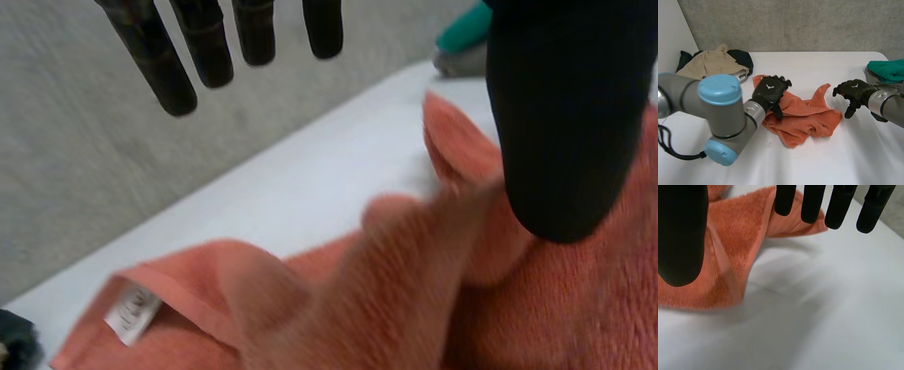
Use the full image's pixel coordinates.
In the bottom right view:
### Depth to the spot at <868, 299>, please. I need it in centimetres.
Looks like 28.4 centimetres.

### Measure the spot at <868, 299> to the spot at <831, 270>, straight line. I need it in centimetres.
About 6.5 centimetres, straight-line.

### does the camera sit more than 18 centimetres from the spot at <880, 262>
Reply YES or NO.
YES.

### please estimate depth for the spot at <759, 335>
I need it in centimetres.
Depth: 18.2 centimetres.

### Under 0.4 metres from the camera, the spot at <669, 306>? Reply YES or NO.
YES.

